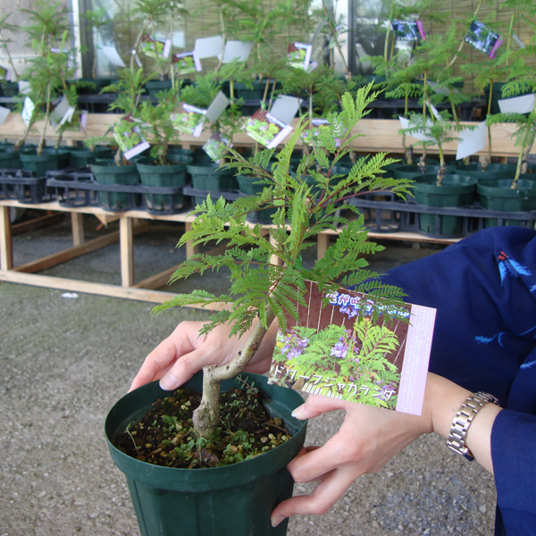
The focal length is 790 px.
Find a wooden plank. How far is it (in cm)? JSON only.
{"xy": [69, 254], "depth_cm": 196.0}
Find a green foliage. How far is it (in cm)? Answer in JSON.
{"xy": [288, 227], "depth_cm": 69.8}
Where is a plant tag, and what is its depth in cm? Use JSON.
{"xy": [355, 351], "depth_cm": 68.6}
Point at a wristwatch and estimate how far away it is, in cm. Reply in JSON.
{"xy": [466, 422], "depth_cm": 71.3}
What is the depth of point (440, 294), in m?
0.82
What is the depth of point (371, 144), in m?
1.70
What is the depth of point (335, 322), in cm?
69.0
